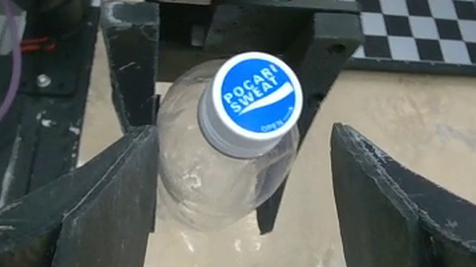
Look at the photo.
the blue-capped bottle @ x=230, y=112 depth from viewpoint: 16 centimeters
